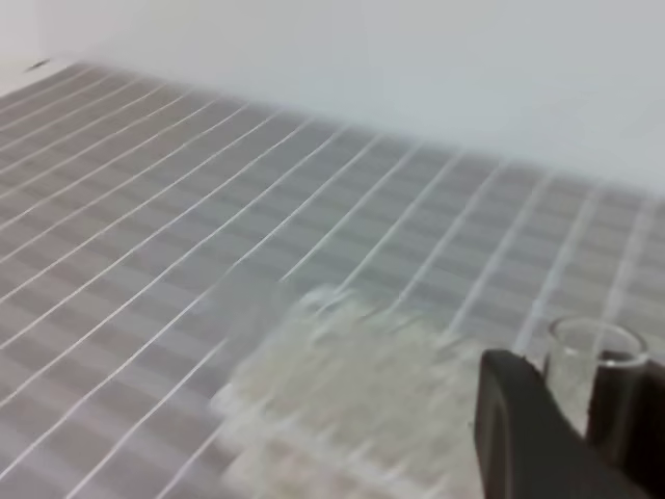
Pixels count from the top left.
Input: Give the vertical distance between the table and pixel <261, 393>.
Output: 1.6 inches
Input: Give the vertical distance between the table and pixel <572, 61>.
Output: 4.4 inches
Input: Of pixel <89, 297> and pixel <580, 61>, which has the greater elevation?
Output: pixel <580, 61>
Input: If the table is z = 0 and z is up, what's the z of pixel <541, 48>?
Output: 4.7 inches
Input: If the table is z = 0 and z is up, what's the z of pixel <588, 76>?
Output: 3.9 inches
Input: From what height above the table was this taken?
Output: 12.5 inches
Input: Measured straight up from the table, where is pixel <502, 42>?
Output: 4.7 inches
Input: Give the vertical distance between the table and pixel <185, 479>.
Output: 0.0 inches
